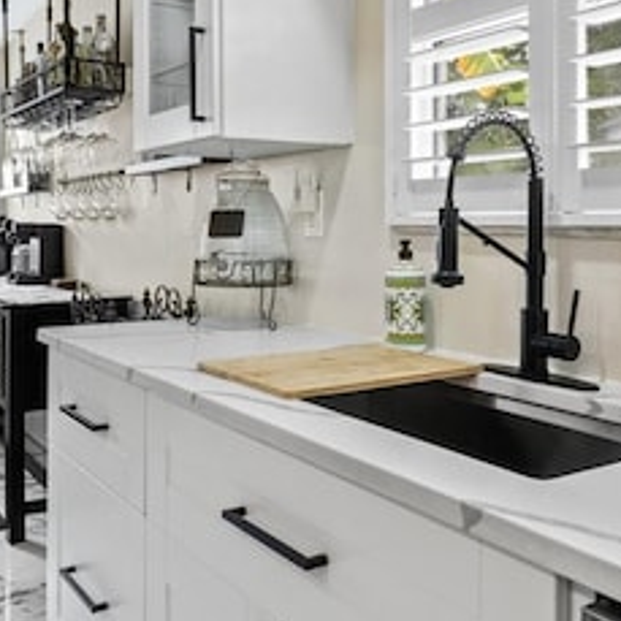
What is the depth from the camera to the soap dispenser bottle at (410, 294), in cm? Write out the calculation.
Opposite edges: (407, 238), (406, 348)
True size across the view: about 24.2 cm
Size in the image = sqrt((407 - 406)^2 + (348 - 238)^2) = 110 px
Focal length: about 790 px
Distance from the camera = focal length * true size / size in the image = 790 * 24.2 / 110 = 173.8 cm
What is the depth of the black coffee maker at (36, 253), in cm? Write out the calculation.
Opposite edges: (36, 222), (36, 283)
True size across the view: about 29.7 cm
Size in the image = 283 - 222 = 61 px
Distance from the camera = focal length * true size / size in the image = 790 * 29.7 / 61 = 384.6 cm
